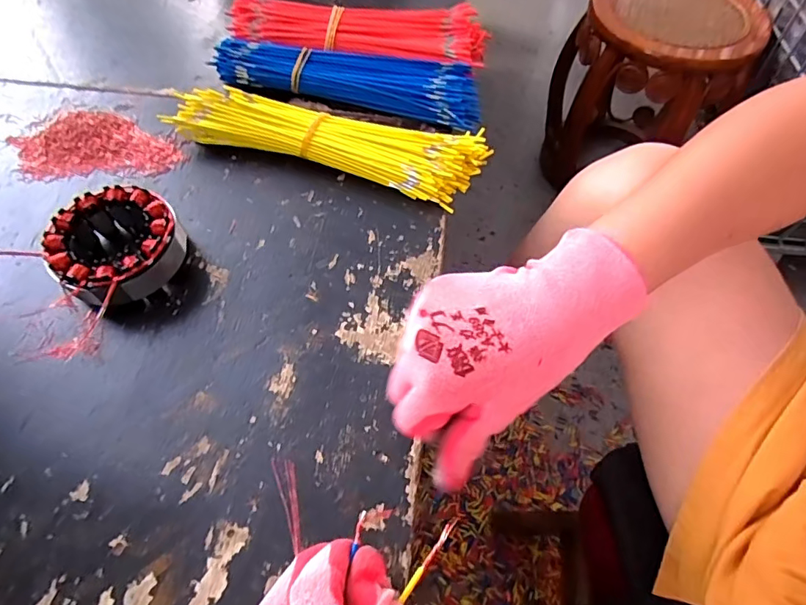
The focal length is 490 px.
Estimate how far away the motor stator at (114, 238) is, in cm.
35.7
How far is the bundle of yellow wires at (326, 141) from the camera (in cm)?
42.1
